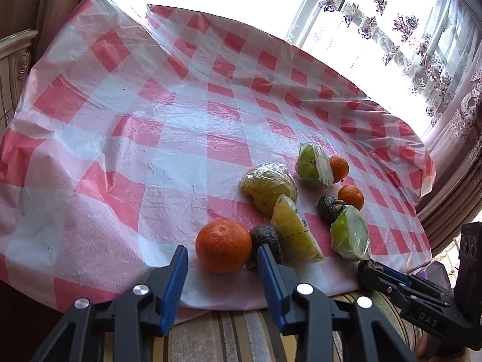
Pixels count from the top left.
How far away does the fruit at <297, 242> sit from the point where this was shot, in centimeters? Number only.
14.6

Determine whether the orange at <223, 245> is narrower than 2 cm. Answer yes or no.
No

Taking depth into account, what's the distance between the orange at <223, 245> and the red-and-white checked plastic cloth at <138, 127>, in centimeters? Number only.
18.2

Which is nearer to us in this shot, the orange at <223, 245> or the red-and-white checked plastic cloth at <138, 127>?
orange

